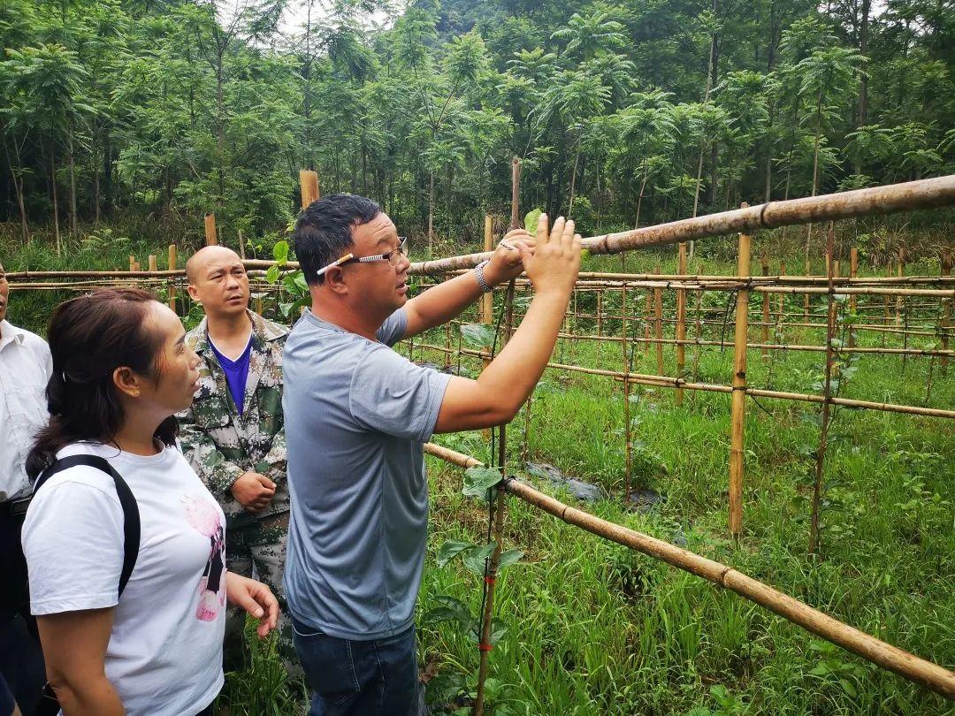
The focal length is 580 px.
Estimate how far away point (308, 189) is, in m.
2.98
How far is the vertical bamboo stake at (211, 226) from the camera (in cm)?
575.8
